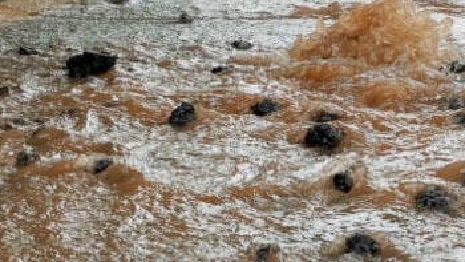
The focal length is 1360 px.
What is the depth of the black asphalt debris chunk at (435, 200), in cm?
323.0
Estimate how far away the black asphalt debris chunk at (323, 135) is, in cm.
372.5
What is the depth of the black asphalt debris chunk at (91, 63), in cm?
466.4
